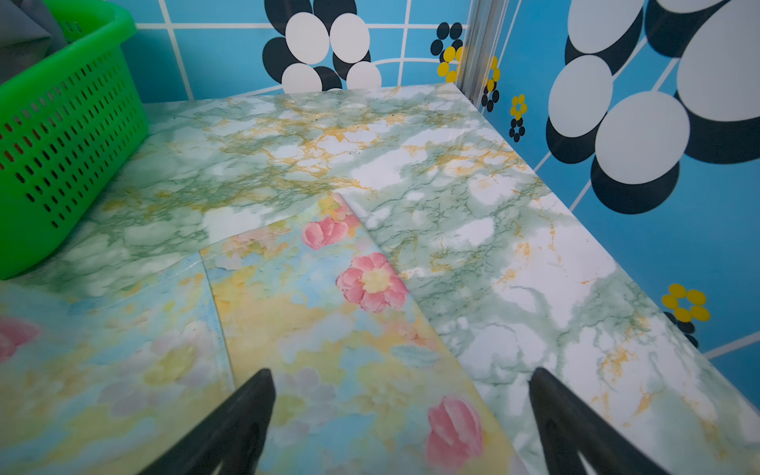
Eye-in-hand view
How much approach distance remains between the fingertips and the green basket located at (93, 117), in centimetres? Format: JSON
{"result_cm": 17.3}
If you want to line up with the green basket located at (93, 117), is it a left or a right move? Format: JSON
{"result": "left"}
Quick one: in the hand's frame, is the green basket located at (93, 117) up or down from the tool line, and how far, in centimetres? Format: JSON Use signs: + is down.
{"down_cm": -6.9}
